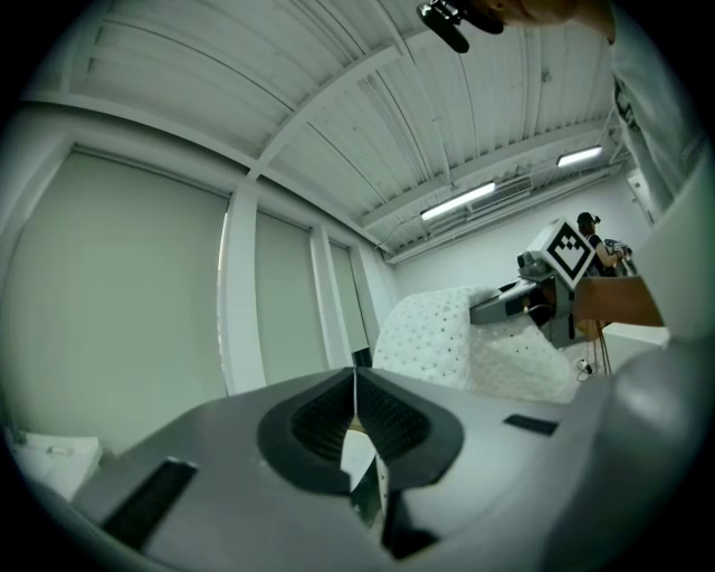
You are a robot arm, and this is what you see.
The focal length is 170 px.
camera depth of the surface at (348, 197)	2.05 metres.
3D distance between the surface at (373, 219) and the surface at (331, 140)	1.24 metres.
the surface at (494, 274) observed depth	2.61 metres.
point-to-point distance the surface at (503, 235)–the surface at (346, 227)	2.95 metres.
